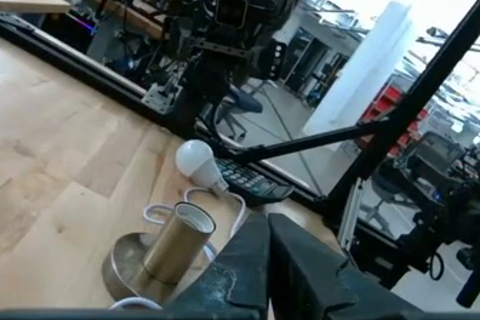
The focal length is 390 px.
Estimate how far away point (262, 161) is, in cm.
83.4
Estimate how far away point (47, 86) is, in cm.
61.4
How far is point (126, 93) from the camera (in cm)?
74.0
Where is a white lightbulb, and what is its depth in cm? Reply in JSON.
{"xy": [196, 165], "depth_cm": 60.1}
